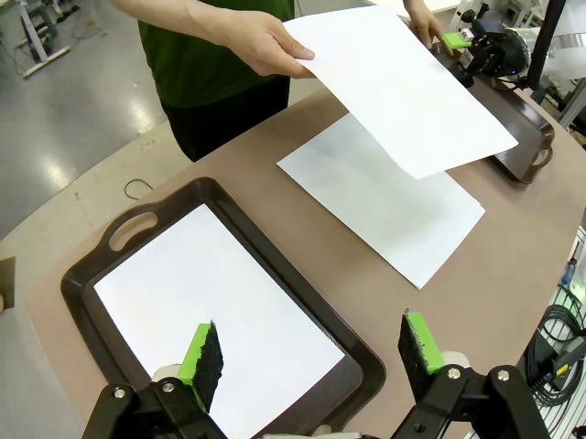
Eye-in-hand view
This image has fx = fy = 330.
Along the camera's viewing axis, the point at (414, 208) is 20 in out.
From the viewpoint of this photo, the point at (74, 14) is 92 in away.
Of the two, the point at (174, 284) and the point at (130, 155), the one nearest the camera is the point at (174, 284).
The camera is separated from the point at (165, 423) by 4 in.
The camera depth at the point at (430, 315) is 17 in.
